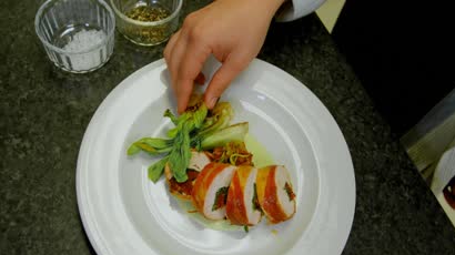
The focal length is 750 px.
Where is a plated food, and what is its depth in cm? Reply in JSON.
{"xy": [219, 167], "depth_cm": 76.5}
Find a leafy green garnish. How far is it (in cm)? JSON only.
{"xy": [190, 136], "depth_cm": 79.5}
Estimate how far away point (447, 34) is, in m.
0.818
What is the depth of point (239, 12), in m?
0.764
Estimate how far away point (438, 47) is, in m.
0.835
